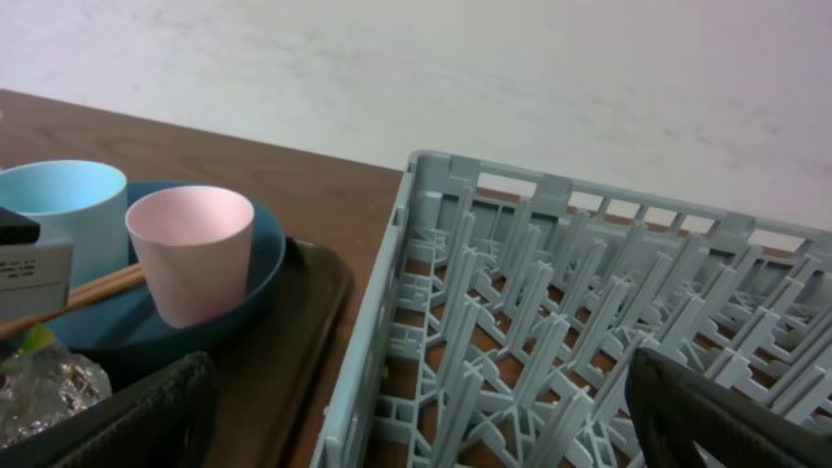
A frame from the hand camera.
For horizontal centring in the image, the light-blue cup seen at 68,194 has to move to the right.
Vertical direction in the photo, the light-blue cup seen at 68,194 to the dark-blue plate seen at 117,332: down.
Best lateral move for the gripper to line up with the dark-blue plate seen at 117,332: left.
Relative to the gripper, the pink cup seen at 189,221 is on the left.
